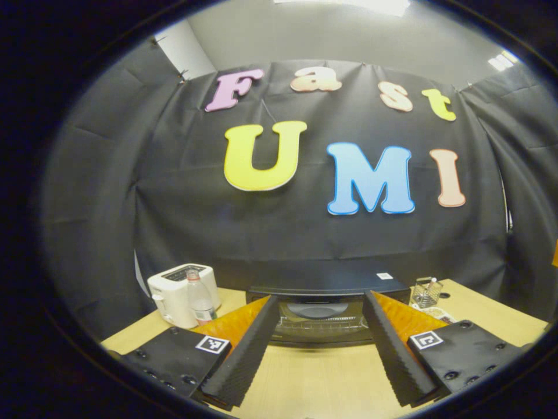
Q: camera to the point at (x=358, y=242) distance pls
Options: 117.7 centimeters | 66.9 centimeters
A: 66.9 centimeters
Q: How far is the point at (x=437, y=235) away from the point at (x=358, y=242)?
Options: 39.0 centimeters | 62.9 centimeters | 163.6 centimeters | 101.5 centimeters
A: 39.0 centimeters
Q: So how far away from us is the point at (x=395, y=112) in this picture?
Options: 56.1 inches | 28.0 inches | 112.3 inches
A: 28.0 inches
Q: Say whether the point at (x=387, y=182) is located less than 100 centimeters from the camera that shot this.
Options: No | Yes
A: Yes
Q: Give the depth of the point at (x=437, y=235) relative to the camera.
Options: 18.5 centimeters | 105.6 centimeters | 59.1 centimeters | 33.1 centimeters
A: 59.1 centimeters
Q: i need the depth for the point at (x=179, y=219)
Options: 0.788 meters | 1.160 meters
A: 0.788 meters
